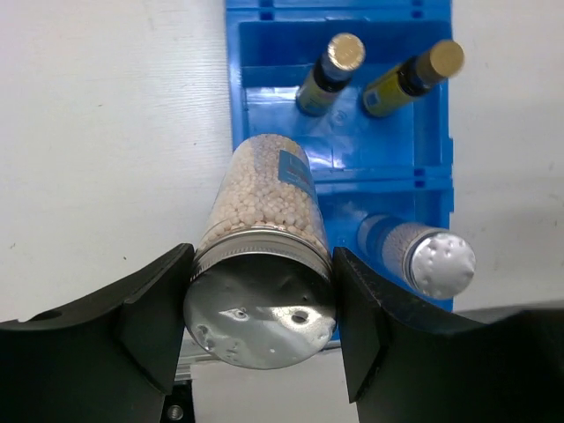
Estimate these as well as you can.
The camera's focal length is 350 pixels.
Camera distance of the held shaker at (264, 203)?
a: 7.6 cm
b: 1.8 cm
c: 15.4 cm
d: 3.7 cm
c
Which of pixel (513, 88) or pixel (164, 286) is the shorter distance from the camera?
a: pixel (513, 88)
b: pixel (164, 286)
b
Report the point-to-point distance between the held shaker at (264, 203) and pixel (164, 286).
a: 6.1 cm
b: 2.2 cm
c: 3.7 cm
a
Is pixel (392, 379) or pixel (478, 216) the nearer one?
a: pixel (478, 216)
b: pixel (392, 379)
b
Is it pixel (227, 25) or pixel (256, 386) that's closer to the camera?
a: pixel (227, 25)
b: pixel (256, 386)
a
Pixel (27, 187) is how far from pixel (256, 386)?
a: 37.0 cm
b: 7.9 cm
c: 17.1 cm
d: 3.6 cm
a
Give me the range from the camera to pixel (27, 187).
a: 23.8 cm
b: 40.3 cm
b
